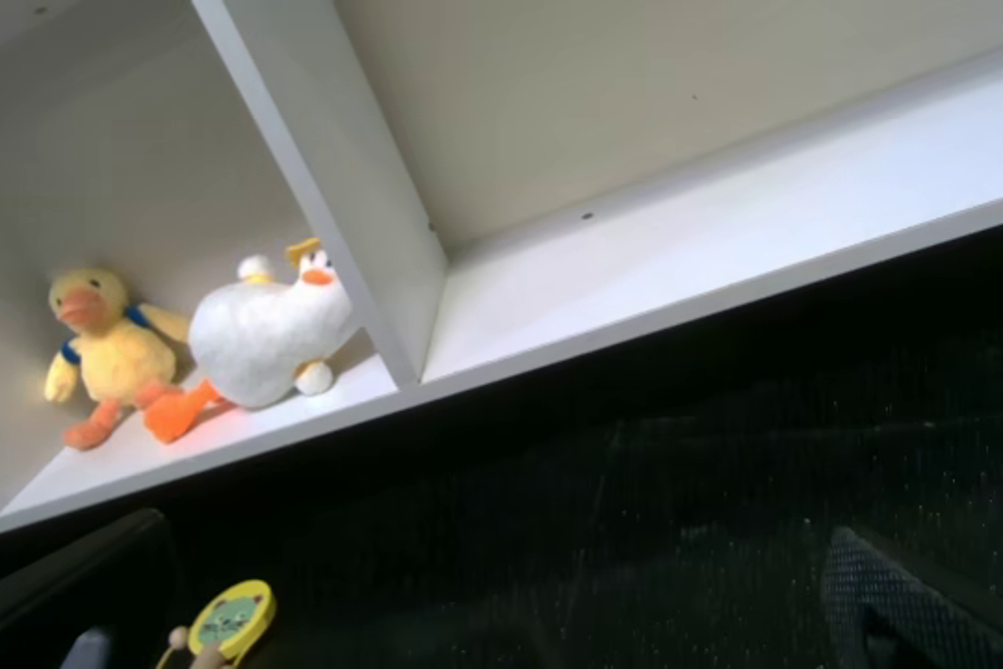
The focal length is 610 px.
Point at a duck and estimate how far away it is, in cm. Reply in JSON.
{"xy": [116, 352], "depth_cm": 44.6}
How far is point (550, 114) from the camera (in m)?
0.441
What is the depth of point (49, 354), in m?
0.475
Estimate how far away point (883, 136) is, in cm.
35.8
